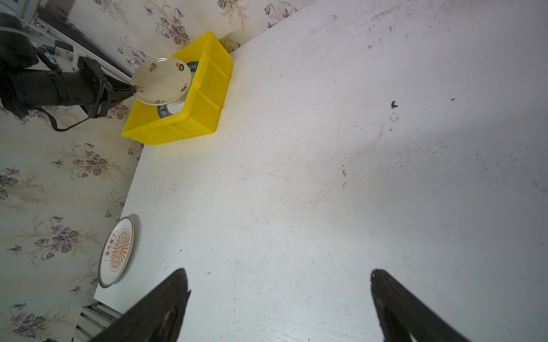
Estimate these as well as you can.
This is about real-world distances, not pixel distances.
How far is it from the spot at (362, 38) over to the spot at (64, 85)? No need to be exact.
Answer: 55 centimeters
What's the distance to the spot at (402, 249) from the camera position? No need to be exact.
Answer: 22 centimeters
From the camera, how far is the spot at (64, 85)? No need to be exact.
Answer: 35 centimeters
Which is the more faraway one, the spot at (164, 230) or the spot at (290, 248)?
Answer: the spot at (164, 230)
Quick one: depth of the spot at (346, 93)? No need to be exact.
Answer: 33 centimeters
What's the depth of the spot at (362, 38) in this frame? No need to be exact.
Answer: 35 centimeters
